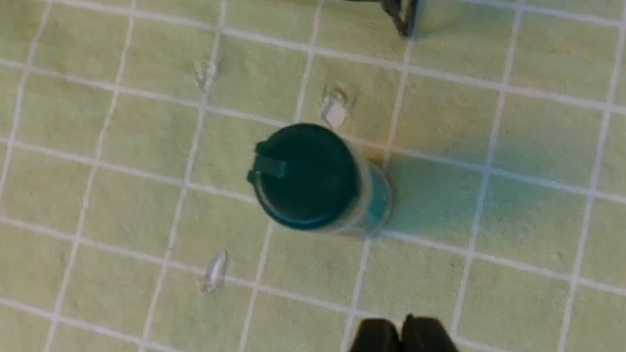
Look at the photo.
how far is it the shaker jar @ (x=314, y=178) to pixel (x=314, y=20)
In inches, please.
5.4 inches
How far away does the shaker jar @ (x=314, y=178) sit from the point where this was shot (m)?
0.233 meters
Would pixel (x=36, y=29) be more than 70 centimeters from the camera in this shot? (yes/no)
no
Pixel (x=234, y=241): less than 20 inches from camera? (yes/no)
yes
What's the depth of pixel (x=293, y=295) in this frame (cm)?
33.3 centimeters
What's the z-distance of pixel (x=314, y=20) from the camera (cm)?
34.7 centimeters
